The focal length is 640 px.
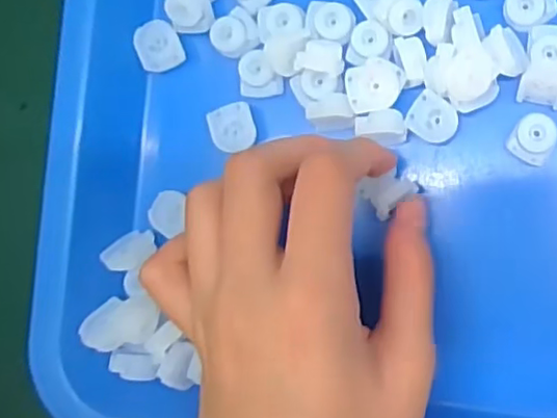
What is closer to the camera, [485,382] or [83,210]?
[485,382]

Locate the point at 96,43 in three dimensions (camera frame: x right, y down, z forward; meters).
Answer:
(-0.066, -0.063, 0.257)

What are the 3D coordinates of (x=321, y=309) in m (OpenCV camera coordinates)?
(0.013, 0.028, 0.181)

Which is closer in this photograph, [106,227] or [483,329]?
[483,329]

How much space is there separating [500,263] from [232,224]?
0.328ft

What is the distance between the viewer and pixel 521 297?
0.744 feet

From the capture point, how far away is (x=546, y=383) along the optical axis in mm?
220

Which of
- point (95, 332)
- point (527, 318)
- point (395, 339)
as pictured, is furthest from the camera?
point (95, 332)

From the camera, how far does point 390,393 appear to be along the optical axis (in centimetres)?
19.5

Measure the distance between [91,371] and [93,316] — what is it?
0.020 metres

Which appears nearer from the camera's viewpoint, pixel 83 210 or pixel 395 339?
pixel 395 339

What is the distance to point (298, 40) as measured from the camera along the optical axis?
0.793 feet

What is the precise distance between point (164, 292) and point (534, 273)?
0.130 meters

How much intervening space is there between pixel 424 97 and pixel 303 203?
0.067m

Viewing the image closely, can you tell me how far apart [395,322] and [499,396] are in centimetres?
5.5

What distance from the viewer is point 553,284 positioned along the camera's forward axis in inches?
8.78

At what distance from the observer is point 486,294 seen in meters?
0.231

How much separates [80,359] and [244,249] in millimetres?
93

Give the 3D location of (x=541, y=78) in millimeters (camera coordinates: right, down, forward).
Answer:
(93, -46, 211)

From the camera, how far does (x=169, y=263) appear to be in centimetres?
22.2

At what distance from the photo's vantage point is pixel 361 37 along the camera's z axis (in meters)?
0.238

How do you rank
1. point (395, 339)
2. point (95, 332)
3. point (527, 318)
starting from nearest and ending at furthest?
point (395, 339) < point (527, 318) < point (95, 332)

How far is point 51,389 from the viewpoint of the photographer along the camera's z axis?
0.260 meters
